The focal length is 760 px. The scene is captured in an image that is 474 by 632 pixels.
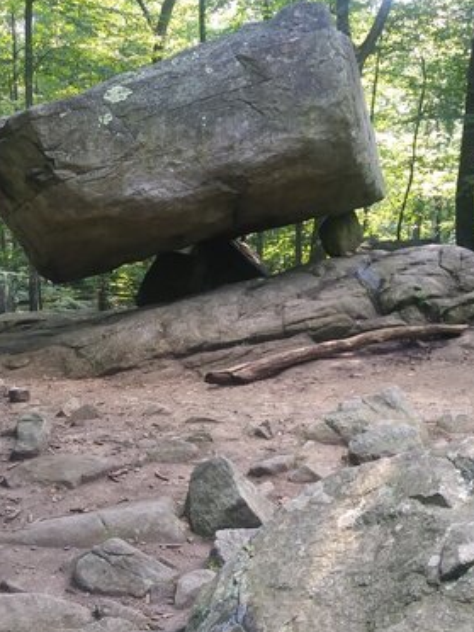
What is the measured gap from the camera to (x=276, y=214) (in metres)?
9.07

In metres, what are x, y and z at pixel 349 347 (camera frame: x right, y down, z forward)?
(1.15, 0.33, 7.82)

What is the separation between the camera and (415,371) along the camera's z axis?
7.19m

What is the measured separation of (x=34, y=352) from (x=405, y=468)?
6549mm

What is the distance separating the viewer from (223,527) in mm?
3774

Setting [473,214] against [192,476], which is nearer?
[192,476]

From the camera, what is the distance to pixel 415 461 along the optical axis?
106 inches

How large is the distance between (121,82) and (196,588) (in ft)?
20.8

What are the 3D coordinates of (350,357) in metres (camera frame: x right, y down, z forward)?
(1.15, 0.43, 7.70)

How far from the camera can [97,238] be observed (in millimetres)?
8644

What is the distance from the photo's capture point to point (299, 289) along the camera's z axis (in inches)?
345

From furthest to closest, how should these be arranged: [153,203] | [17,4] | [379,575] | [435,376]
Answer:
[17,4] → [153,203] → [435,376] → [379,575]

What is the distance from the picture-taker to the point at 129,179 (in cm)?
816

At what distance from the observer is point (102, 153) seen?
8.09 m

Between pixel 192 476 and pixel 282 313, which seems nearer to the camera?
pixel 192 476

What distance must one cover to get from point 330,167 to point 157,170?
1.92 metres

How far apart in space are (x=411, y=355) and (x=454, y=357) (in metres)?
0.42

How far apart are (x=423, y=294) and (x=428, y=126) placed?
38.6 ft

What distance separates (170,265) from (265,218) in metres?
1.51

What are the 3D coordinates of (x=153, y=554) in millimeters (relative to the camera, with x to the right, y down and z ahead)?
(-400, 1147, 3573)

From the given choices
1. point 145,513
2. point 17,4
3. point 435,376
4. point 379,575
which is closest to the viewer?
point 379,575

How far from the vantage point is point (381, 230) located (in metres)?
27.7
